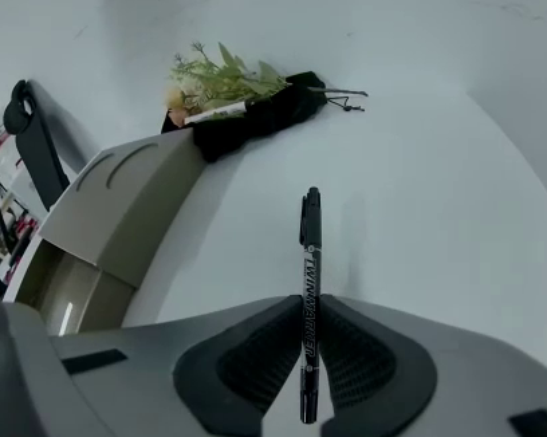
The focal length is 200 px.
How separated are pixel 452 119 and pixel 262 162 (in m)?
0.277

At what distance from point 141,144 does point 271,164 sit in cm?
19.9

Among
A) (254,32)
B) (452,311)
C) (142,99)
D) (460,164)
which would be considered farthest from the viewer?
(142,99)

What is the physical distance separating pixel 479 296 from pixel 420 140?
0.186 metres

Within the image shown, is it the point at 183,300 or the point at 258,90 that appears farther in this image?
the point at 258,90

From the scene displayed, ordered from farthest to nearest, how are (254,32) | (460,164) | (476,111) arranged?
(254,32) → (476,111) → (460,164)

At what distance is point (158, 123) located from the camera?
0.452 m

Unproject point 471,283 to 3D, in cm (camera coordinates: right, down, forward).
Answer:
(14.2, 5.3, 10.4)

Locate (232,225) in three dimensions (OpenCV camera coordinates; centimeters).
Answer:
(-4.1, 0.8, 20.5)

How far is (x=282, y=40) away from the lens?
0.896ft

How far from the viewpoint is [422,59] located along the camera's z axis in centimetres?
21.4

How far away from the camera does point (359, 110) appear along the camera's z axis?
0.257 metres

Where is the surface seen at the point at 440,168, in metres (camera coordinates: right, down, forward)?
(0.174, -0.051, 0.163)

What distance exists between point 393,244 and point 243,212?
0.476 feet

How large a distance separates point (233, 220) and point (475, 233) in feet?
0.738

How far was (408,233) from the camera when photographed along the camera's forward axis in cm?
14.3

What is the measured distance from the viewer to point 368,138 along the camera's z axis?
21.8 centimetres

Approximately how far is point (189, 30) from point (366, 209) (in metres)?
0.452

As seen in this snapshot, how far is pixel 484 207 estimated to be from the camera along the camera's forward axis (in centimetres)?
12.5

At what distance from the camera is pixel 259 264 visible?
0.172 metres

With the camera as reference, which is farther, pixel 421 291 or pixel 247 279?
pixel 247 279

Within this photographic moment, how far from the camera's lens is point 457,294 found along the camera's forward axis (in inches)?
4.14

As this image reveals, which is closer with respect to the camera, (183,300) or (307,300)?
(307,300)
